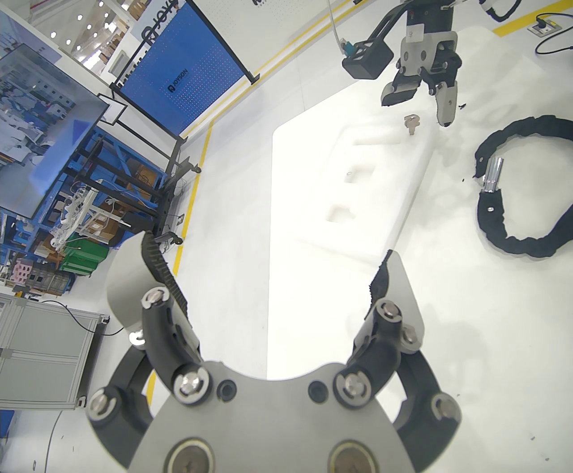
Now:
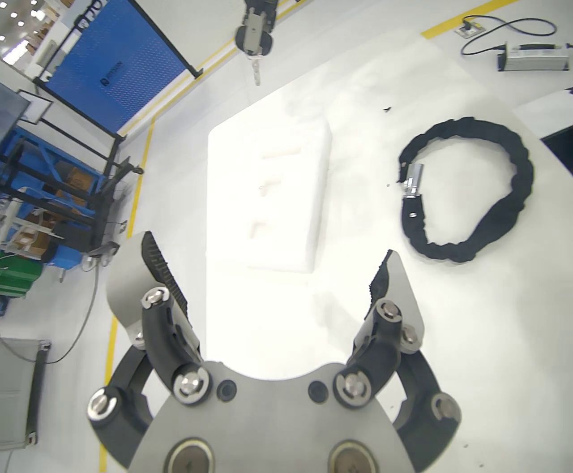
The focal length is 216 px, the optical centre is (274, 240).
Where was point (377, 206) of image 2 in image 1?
[450, 200]
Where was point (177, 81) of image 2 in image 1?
[235, 87]
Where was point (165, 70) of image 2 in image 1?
[225, 76]
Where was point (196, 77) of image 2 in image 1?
[252, 82]
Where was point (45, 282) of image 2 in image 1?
[110, 264]
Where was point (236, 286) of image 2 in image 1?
[298, 271]
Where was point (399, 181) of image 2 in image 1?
[475, 176]
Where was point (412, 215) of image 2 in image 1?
[490, 209]
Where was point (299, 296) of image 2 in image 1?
[363, 283]
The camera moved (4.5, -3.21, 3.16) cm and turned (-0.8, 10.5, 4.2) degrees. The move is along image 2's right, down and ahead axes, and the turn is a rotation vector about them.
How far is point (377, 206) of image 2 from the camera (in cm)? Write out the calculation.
Match in image 1: (450, 200)
Lens distortion: too large to triangulate
Depth by eye ≈ 34.4 cm
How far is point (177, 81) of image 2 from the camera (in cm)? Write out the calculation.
Match in image 1: (235, 87)
Lens distortion: too large to triangulate
Depth by eye ≈ 276.1 cm
